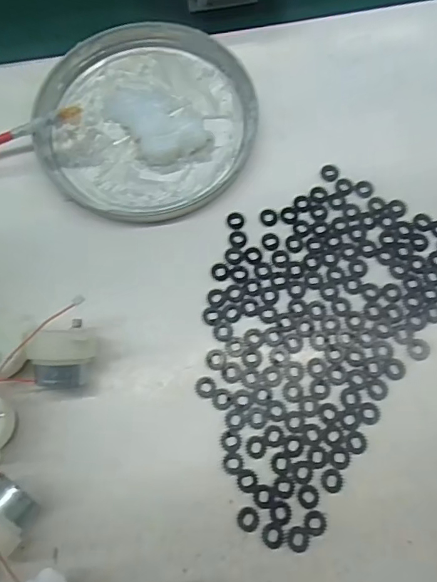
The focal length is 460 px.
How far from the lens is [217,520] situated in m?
0.213

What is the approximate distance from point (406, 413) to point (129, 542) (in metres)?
0.145

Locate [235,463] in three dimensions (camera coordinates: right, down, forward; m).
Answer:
(0.008, 0.083, 0.220)

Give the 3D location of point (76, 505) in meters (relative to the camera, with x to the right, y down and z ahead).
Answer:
(-0.068, 0.103, 0.220)

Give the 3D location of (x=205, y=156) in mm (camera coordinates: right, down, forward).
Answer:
(-8, -81, 276)

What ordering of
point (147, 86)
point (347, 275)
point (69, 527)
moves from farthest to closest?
point (147, 86) > point (347, 275) > point (69, 527)

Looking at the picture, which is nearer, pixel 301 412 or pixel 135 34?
pixel 301 412

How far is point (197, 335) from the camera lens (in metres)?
0.240

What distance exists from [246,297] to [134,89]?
6.04 inches

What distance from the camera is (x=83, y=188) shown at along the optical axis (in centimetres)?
26.9

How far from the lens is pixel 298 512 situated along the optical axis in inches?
8.39

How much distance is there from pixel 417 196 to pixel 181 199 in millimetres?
135

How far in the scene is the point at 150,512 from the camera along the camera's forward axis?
216 millimetres

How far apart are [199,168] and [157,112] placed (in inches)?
1.72

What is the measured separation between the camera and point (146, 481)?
0.725 feet

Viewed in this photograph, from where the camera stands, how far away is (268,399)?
22.9 centimetres

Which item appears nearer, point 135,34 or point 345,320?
point 345,320

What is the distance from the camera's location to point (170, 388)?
9.20 inches

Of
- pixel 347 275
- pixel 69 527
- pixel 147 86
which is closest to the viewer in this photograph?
pixel 69 527

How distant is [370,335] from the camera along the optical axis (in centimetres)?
23.7

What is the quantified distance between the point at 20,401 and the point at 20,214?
0.105 metres

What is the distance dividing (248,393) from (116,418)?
68 millimetres

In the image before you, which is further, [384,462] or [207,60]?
[207,60]
